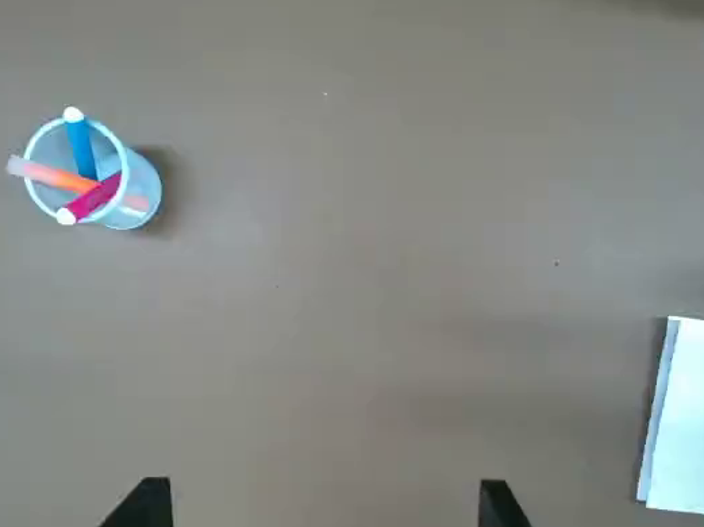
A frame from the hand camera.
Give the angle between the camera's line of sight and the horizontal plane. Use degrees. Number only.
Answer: 88
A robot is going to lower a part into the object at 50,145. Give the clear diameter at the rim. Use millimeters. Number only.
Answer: 87
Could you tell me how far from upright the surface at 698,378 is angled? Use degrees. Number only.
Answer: 89
